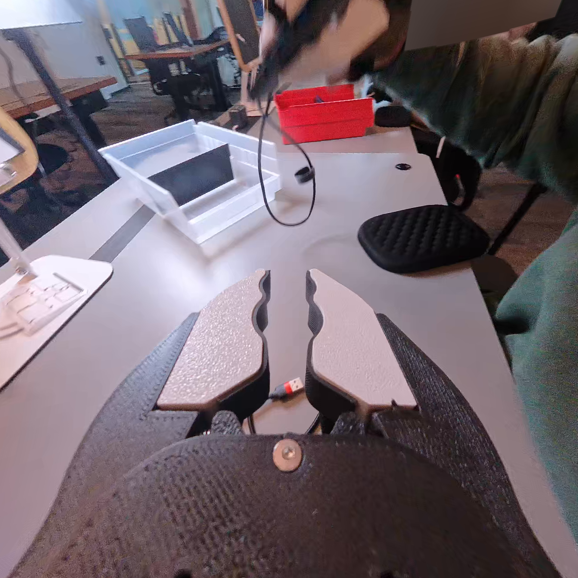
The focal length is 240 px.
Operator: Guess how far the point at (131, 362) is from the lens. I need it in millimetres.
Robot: 287
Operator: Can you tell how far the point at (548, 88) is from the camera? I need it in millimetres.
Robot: 251
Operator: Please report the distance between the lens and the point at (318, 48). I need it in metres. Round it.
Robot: 0.17
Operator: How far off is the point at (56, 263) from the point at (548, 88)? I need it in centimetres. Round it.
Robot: 70
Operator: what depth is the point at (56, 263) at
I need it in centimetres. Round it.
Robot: 41
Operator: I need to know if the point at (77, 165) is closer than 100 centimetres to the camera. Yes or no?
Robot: no
